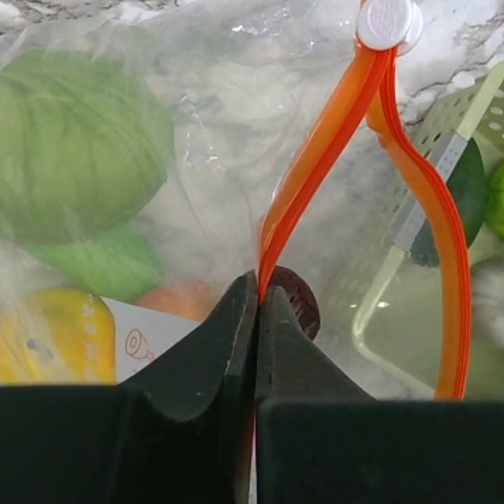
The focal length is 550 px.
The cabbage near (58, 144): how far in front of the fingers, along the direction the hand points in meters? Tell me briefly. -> 0.143 meters in the pointing direction.
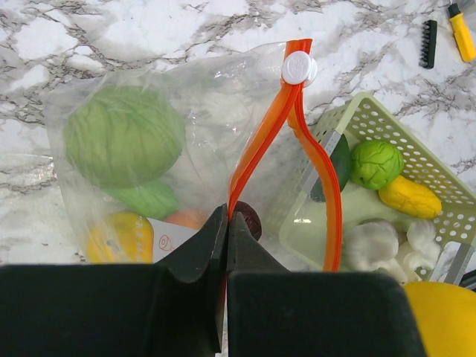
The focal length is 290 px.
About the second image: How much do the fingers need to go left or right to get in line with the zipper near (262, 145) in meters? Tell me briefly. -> Probably 0.017 meters to the right.
